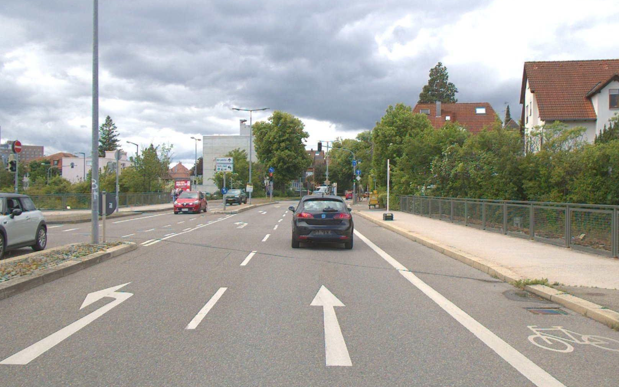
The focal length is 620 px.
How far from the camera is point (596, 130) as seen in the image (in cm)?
4395

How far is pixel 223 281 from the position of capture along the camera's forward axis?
10.7 metres

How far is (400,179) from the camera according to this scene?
1738 inches

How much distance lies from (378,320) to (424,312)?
0.82m

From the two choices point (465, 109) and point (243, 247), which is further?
point (465, 109)

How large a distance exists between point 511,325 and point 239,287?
14.5ft

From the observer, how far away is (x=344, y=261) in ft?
45.9

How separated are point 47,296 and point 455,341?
19.2ft

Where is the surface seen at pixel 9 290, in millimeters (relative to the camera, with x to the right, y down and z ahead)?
(-4196, 1297, 8874)

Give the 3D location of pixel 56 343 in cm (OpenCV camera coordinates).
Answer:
(-250, 141, 625)

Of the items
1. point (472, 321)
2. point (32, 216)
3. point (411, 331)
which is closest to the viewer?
point (411, 331)

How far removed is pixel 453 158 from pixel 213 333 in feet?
117

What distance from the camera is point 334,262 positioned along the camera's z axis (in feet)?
45.0

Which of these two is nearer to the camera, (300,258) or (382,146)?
(300,258)

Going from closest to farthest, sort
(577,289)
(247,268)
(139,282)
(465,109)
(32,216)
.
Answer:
(577,289) → (139,282) → (247,268) → (32,216) → (465,109)

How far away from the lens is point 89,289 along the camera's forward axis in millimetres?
9653

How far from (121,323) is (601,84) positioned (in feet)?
143

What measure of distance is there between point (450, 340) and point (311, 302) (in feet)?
8.48

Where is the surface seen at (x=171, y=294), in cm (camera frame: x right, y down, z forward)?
(-202, 142, 920)

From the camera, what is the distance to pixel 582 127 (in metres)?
36.1

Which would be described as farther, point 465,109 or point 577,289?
point 465,109

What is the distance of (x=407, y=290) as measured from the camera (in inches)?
392

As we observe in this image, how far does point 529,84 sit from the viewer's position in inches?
2023
